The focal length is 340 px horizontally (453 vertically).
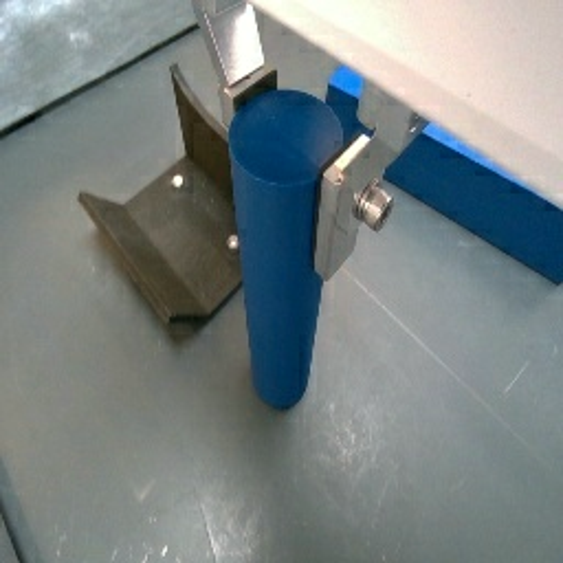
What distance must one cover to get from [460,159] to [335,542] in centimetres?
23.1

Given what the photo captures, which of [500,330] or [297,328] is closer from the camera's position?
[297,328]

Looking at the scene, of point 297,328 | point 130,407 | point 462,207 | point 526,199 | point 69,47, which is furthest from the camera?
point 69,47

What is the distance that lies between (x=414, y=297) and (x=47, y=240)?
0.308 m

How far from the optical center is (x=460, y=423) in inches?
8.96

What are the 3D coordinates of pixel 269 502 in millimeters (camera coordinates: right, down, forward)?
(-3, 101, 207)

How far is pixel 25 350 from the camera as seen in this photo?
24.8cm

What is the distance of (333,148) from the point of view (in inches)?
4.66

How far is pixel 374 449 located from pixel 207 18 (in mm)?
202

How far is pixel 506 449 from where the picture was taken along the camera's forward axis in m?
0.221

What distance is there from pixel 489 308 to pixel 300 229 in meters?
0.215

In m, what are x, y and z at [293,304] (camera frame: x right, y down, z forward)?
(0.008, 0.008, 0.152)

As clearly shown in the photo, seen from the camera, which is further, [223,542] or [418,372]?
[418,372]

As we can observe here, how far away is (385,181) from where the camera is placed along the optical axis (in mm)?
325

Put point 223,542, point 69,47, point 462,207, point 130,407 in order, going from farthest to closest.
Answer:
point 69,47 > point 462,207 > point 130,407 > point 223,542

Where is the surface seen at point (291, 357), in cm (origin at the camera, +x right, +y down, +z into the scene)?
(0.9, 3.1, 18.7)

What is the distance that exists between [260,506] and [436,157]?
0.242 metres

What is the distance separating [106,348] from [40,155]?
7.57 inches

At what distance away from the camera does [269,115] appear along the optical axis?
128 mm

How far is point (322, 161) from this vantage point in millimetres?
116

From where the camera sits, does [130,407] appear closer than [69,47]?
Yes

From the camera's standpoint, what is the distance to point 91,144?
345 millimetres

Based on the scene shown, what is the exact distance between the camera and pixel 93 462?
21.5 centimetres
